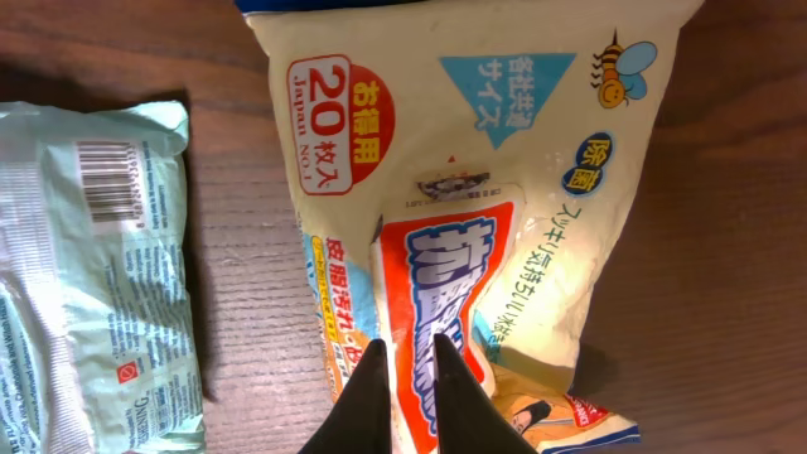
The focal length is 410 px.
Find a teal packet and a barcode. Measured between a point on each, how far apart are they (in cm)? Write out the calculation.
Teal packet: pixel (102, 385), depth ≈ 11.6 cm
Barcode: pixel (107, 158), depth ≈ 11.8 cm
Difference across the image ≈ 6.5 cm
Depth difference = 11.8 - 11.6 = 0.2 cm
Total distance = √(difference across the image² + depth difference²) = √(6.5² + 0.2²) = 6.5 cm
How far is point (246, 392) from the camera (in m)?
0.167
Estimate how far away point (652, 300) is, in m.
0.203
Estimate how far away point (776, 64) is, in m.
0.187
